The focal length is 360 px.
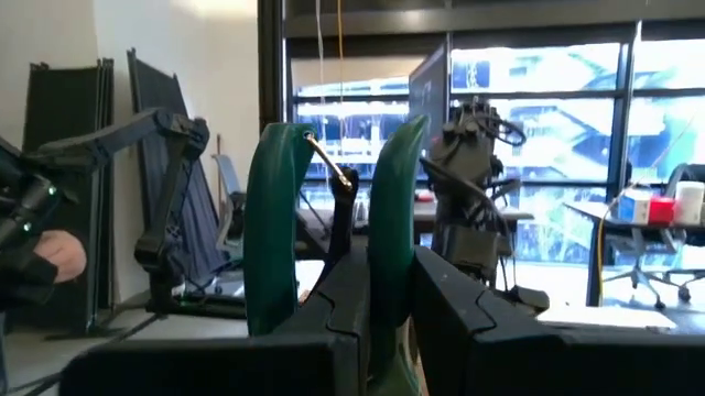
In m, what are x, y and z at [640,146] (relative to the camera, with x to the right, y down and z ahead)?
(2.494, -0.445, 3.121)

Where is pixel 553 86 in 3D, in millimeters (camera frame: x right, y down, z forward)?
(1778, -1015, 3234)

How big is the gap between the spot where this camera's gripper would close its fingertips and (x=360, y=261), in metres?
0.02

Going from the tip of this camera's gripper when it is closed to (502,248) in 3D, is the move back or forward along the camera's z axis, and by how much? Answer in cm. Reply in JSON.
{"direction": "forward", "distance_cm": 23.6}

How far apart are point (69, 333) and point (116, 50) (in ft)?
6.13

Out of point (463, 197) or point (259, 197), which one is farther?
point (463, 197)

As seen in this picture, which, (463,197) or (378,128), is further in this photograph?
(378,128)

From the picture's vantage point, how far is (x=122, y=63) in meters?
2.42

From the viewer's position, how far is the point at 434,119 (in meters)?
1.14

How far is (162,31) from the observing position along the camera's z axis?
108.83 inches

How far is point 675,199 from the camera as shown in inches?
74.18

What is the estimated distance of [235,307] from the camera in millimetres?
721

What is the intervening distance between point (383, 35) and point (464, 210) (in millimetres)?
3363

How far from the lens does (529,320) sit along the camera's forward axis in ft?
0.20

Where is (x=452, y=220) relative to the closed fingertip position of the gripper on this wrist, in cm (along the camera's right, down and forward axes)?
(8.8, 0.6, 26.7)

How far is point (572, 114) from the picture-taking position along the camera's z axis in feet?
10.64

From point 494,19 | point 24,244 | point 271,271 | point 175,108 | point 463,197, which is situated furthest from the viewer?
point 494,19

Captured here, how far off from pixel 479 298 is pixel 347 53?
3.63 m

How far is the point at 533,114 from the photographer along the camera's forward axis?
330.0 cm

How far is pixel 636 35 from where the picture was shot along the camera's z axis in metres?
3.02

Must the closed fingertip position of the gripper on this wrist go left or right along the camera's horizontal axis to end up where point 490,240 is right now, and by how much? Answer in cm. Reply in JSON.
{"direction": "right", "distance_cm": 11.5}

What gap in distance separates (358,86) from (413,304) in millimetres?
3520

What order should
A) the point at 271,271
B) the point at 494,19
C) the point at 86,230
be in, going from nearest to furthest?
1. the point at 271,271
2. the point at 86,230
3. the point at 494,19

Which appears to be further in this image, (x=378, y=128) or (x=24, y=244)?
(x=378, y=128)

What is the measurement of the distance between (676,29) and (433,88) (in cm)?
319.2

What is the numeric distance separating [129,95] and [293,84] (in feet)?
4.97

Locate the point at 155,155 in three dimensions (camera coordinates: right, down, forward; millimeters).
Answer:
(-1423, -289, 2468)
